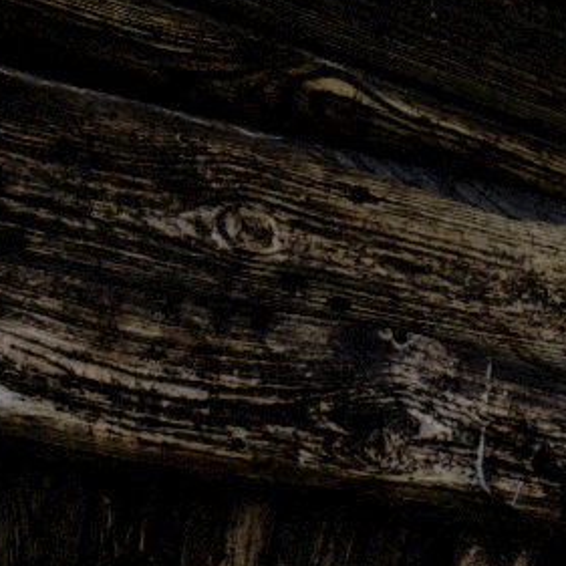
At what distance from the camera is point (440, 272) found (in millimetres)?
1501

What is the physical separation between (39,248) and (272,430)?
25.3 inches

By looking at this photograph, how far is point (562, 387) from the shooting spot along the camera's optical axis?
1.49 m

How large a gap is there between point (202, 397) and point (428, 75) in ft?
2.89

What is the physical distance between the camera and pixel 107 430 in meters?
1.52

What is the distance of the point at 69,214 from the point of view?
62.1 inches

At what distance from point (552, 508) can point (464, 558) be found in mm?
286

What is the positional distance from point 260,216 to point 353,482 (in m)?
0.65

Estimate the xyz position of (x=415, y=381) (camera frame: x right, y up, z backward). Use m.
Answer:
(0.31, -0.23, -1.47)

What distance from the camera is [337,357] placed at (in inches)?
58.9

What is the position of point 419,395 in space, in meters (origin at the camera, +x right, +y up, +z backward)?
(0.32, -0.26, -1.46)

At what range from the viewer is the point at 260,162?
4.98ft

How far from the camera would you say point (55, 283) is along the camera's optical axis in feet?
5.18

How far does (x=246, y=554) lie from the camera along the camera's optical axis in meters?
1.68

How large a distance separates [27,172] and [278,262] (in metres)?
0.55

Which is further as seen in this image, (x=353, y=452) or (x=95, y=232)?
(x=95, y=232)

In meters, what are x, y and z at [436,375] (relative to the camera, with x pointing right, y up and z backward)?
(0.36, -0.22, -1.47)

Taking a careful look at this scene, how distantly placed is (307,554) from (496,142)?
3.79 ft

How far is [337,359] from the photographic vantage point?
58.9 inches
